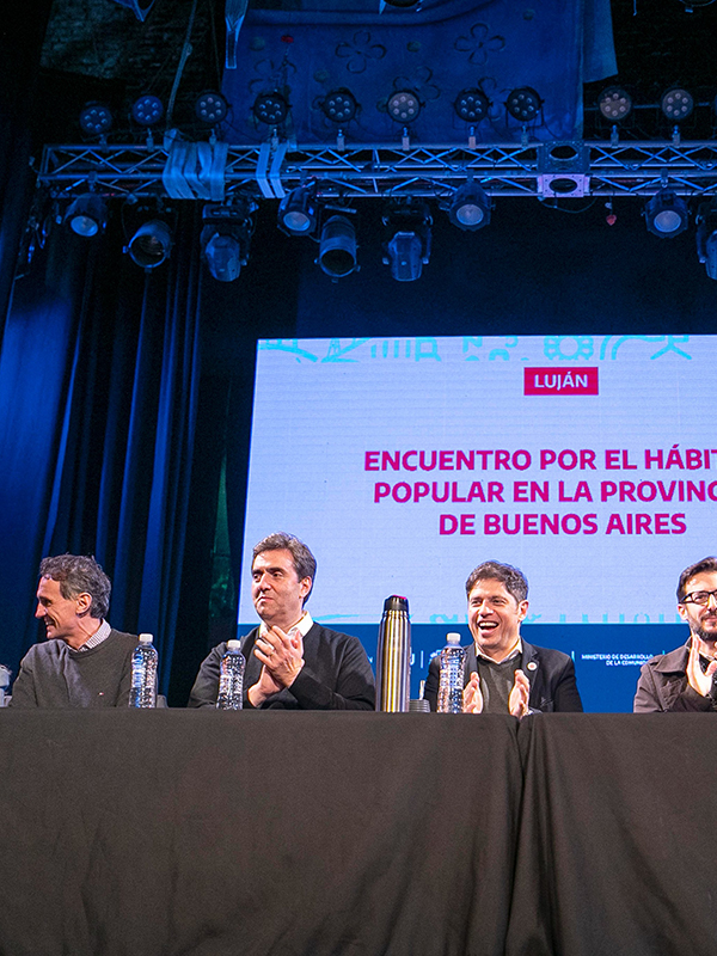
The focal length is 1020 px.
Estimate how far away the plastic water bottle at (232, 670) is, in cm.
217.8
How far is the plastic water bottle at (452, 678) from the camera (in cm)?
210.7
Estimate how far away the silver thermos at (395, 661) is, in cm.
198.9
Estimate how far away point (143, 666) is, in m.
2.22
